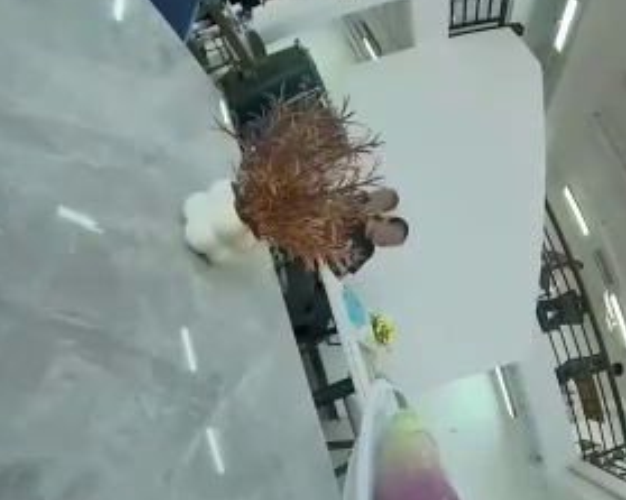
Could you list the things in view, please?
Brown bushy plant, white pot, two people, table, yellow flowers, dark chairs, railings, ceiling lights, white wall, grey floor, blurry multicoloured object
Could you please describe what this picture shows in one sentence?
A sideways view of a bright indoor space shows a bushy reddish-brown plant in a rounded white pot on a shiny grey floor, with two people behind it near a table and a large white wall.
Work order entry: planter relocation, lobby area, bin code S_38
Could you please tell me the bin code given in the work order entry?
The bin code is S_38.
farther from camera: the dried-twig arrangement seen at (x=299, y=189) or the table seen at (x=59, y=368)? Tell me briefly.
The dried-twig arrangement, I'd say.
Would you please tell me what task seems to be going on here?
The task isn't clear from this photo, as no object is plainly being handled.
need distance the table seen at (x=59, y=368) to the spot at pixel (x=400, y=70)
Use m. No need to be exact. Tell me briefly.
About 4.9 meters, straight-line.
